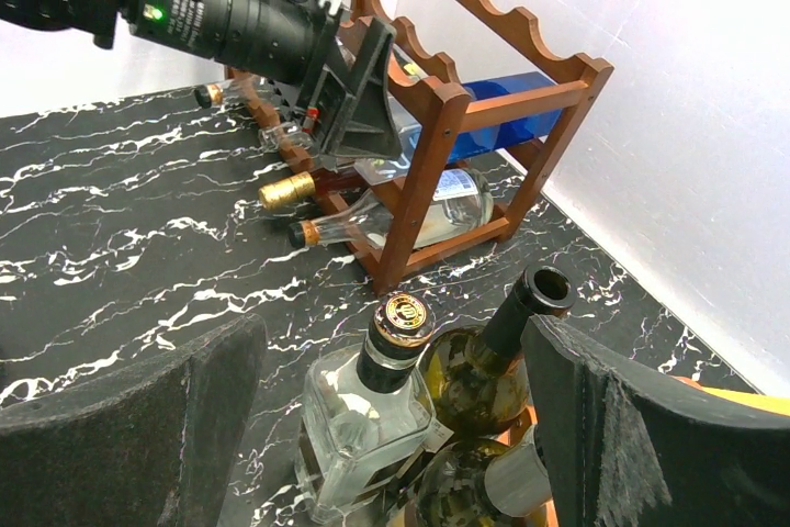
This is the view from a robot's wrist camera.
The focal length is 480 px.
How far away along the pointing direction is the wine bottle @ (367, 411) from the gripper fingertips?
a. 23 millimeters
b. 36 millimeters

a. 23 millimeters

The labelled bottle @ (483, 488) vs. the rack @ (435, 98) — which is nearer the gripper?
a. the rack
b. the labelled bottle

b. the labelled bottle

For the next grasp on the wine bottle @ (367, 411), shift left or shift right?
a. left
b. right

a. left

